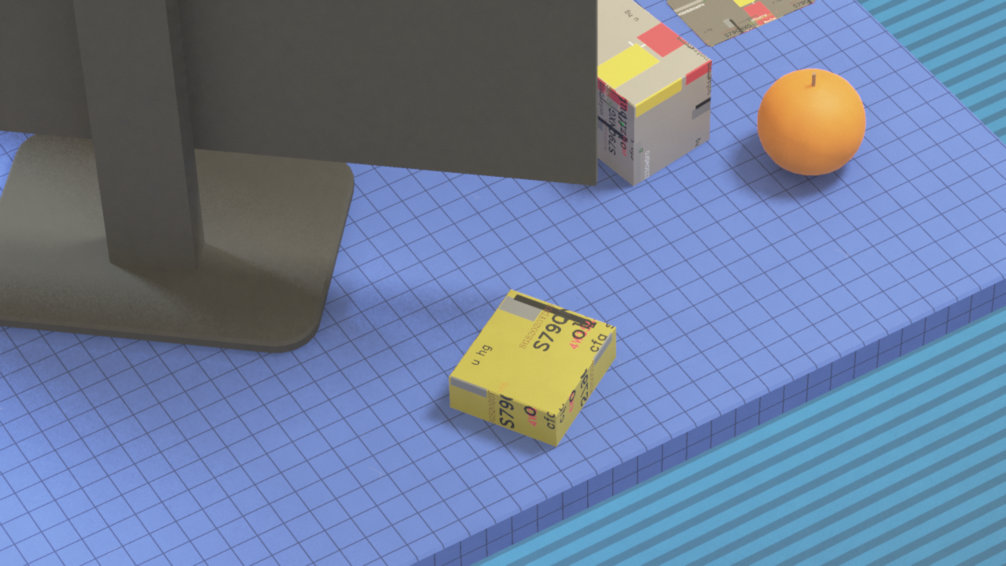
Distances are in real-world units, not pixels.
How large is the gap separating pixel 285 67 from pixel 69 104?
144 mm

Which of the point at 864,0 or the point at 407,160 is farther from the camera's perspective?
the point at 864,0

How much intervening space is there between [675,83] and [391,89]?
8.41 inches

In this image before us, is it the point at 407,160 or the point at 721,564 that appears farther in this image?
the point at 721,564

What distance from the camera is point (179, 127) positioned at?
214.5 centimetres

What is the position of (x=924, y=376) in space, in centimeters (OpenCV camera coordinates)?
(37.6, 8.3, 321.5)

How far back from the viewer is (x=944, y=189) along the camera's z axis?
89.94 inches

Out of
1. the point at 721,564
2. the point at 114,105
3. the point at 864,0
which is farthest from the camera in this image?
the point at 864,0

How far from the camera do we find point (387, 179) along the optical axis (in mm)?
2300

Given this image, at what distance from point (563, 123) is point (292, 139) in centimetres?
16.9

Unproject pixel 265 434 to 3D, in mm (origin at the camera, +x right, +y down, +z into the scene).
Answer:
(-142, 90, 2152)

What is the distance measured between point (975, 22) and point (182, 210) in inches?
59.43

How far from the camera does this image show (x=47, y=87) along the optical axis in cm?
217.5

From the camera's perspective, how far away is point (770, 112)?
2263 mm

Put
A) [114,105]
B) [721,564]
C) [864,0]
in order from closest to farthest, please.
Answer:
[114,105]
[721,564]
[864,0]

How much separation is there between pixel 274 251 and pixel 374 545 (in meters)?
0.240

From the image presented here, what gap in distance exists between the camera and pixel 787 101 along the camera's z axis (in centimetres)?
225.8

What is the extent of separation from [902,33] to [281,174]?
1358 millimetres

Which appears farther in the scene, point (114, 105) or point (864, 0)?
point (864, 0)

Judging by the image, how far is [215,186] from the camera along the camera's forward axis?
89.93 inches

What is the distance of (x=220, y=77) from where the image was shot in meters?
2.147

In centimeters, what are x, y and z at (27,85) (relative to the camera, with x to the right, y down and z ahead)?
(-28.7, -11.9, 217.6)

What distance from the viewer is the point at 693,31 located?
7.844ft
